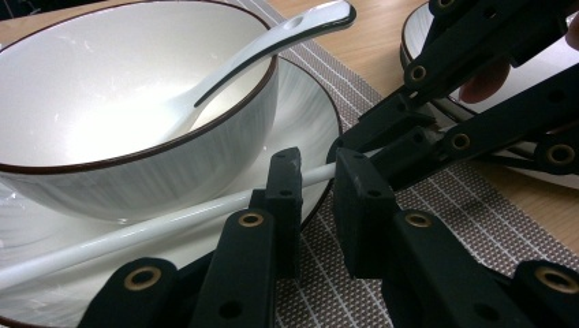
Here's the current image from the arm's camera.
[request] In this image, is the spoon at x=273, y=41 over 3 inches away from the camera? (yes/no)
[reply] yes
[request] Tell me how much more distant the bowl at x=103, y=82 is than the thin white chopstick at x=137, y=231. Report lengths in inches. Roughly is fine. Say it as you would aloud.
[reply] two inches
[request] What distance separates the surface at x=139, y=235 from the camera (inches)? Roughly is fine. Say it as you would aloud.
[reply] four inches
